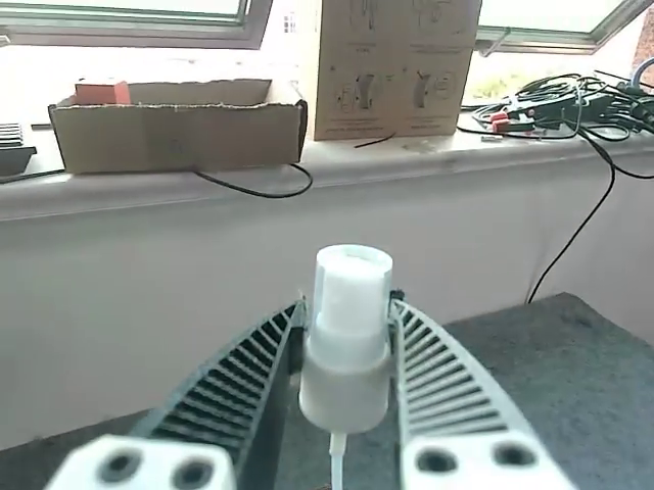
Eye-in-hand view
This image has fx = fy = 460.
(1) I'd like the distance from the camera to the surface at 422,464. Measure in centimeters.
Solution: Estimated at 7.5 centimeters.
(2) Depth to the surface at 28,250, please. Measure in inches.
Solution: Close to 15.1 inches.
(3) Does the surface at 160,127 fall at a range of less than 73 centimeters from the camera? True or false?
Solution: True
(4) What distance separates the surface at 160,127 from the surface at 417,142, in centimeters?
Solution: About 28.0 centimeters.
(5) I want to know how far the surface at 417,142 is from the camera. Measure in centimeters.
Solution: I'd say 50.8 centimeters.
